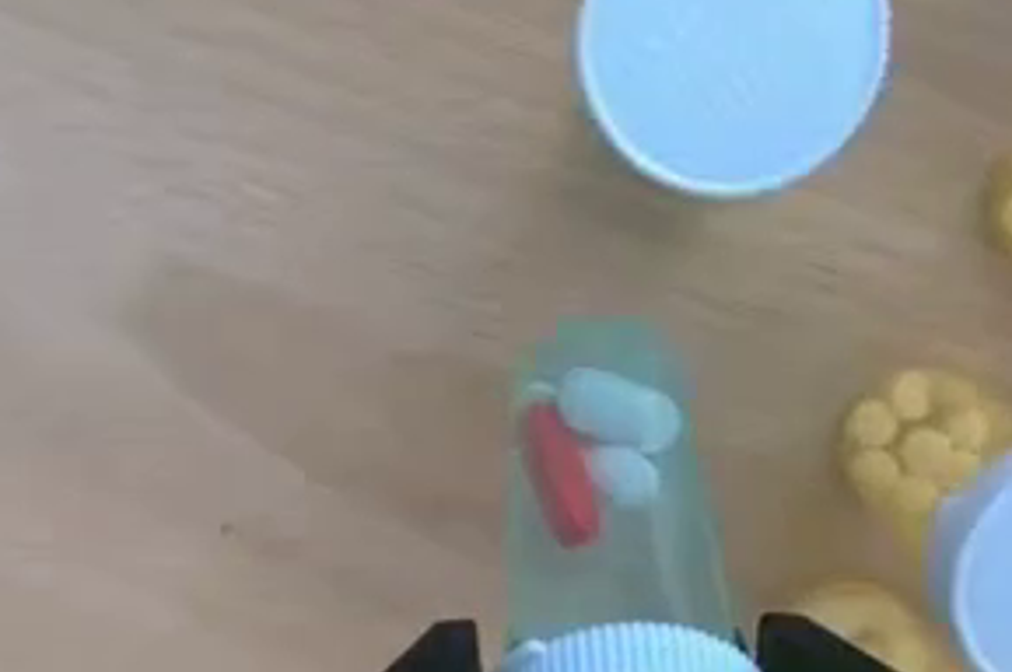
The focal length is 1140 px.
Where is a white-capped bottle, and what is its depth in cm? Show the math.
Position in the image: (733, 29)
Edge pixels: (576, 35), (891, 35)
Apparent span = 891 − 576 = 315 px
True span ≈ 2.6 cm
Depth = focal length × true span / apparent span = 1140 × 2.6 / 315 = 9.4 cm
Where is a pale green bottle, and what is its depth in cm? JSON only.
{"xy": [614, 589], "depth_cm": 10.2}
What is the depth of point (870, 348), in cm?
16.1
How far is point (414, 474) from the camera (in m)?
0.169
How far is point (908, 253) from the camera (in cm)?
15.7
